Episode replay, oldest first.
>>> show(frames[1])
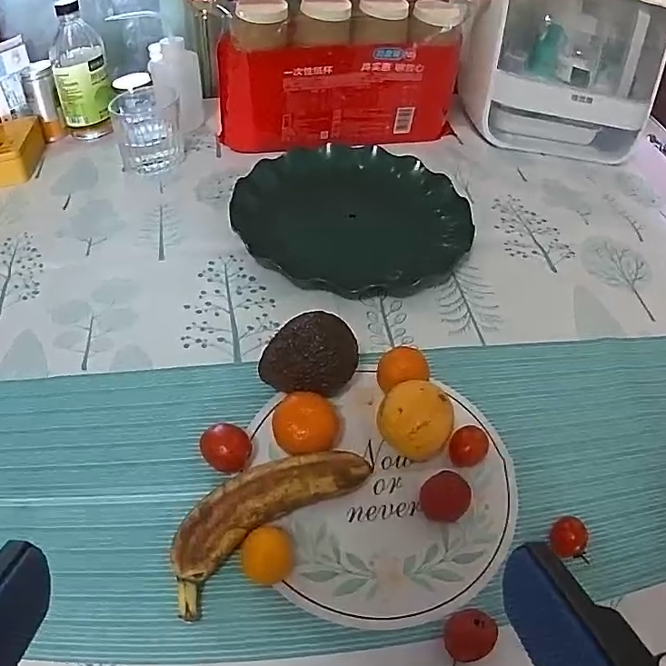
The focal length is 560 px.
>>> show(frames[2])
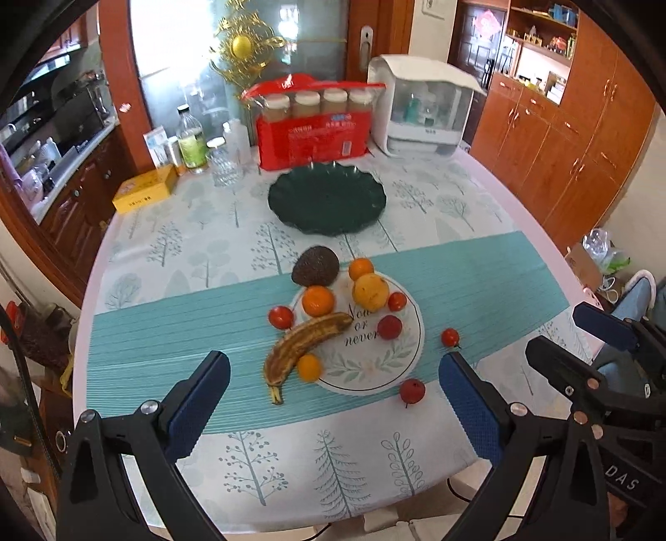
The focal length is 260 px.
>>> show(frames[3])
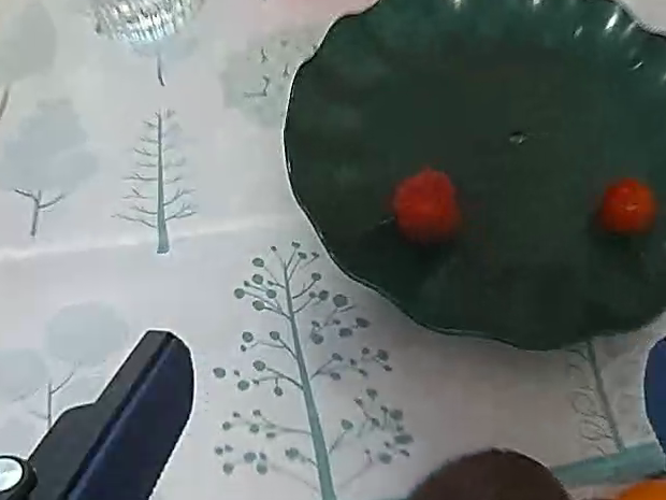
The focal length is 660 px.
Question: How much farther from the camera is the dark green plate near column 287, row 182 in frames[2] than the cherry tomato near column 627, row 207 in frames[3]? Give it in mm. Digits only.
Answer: 225

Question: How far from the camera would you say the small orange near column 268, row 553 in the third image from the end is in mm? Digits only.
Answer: 327

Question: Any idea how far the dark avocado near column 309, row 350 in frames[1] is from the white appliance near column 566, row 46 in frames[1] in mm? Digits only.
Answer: 535

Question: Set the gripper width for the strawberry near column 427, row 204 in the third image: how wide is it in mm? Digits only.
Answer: 30

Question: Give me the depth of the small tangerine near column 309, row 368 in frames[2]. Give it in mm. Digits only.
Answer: 303

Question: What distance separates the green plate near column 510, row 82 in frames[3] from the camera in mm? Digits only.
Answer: 377

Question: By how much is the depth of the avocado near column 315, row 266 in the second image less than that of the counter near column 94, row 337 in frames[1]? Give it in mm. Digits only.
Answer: 102

